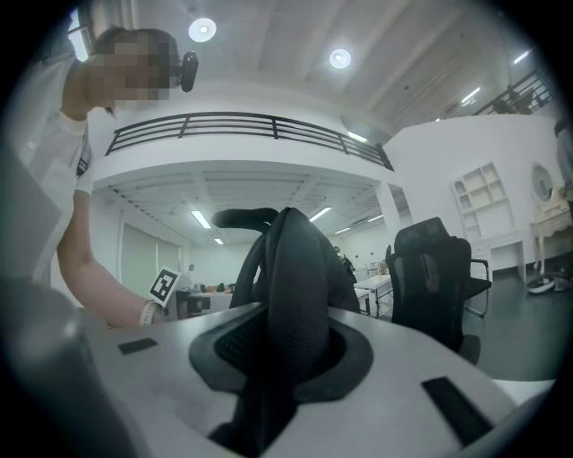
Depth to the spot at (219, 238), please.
4.89 m

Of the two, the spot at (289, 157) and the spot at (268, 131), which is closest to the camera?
the spot at (289, 157)

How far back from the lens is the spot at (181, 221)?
3.11 m

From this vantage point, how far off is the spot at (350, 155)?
2.42 m

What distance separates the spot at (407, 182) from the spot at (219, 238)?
6.05 m

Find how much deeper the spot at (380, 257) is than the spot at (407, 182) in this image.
2.84 m

